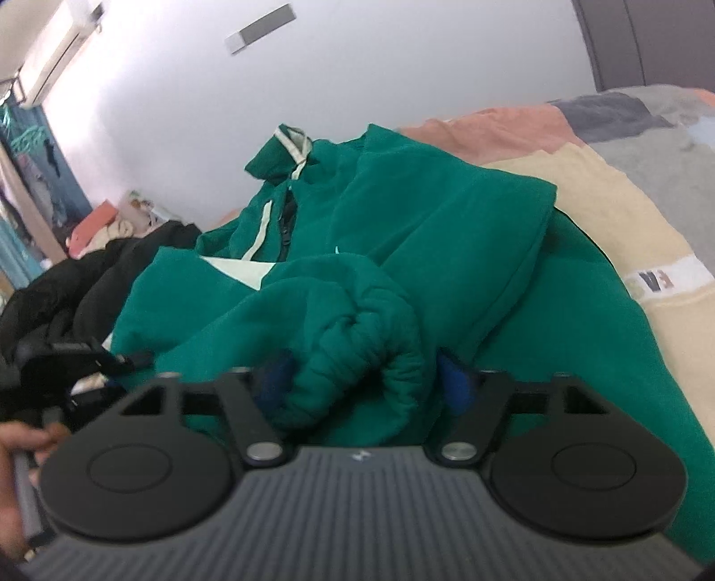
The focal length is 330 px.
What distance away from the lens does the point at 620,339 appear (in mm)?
125

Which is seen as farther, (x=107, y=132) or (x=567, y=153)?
(x=107, y=132)

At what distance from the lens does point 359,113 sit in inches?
52.14

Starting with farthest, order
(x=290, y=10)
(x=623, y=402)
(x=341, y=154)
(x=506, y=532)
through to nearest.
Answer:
(x=290, y=10) > (x=341, y=154) > (x=623, y=402) > (x=506, y=532)

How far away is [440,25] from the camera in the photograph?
103.7cm

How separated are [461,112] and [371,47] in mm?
486

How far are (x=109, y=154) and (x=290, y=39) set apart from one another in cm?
132.0

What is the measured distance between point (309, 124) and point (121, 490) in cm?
154.4

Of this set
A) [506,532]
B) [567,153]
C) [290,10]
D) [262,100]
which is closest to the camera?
[506,532]

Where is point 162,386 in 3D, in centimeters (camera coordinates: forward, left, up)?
(7.3, 5.2, -2.7)

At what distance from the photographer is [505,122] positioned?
0.37 meters

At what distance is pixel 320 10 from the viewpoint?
3.424ft

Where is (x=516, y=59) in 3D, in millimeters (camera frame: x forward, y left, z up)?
(1071, -673, 967)

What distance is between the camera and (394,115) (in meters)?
1.31

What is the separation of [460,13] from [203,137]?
1354 millimetres

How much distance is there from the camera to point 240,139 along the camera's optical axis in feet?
4.70

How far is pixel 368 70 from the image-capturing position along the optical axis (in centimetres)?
120.4

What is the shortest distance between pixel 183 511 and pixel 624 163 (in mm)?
400

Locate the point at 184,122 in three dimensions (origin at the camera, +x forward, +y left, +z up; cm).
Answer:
(137.8, 91.1, 82.4)

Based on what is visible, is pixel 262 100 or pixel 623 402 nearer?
pixel 623 402

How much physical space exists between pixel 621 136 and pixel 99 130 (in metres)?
2.33

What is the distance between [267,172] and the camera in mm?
562

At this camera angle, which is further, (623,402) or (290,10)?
(290,10)
